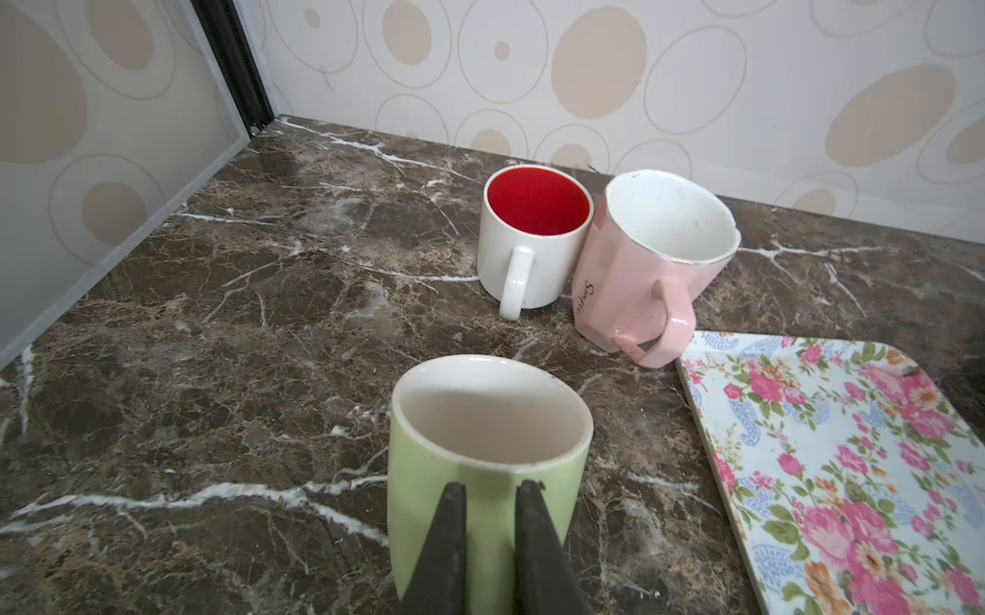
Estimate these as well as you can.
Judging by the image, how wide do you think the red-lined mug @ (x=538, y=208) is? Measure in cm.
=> The red-lined mug @ (x=538, y=208): about 7.5cm.
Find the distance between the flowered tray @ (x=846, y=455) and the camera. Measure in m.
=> 0.247m from the camera.
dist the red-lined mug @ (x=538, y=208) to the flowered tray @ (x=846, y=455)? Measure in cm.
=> About 28.5cm.
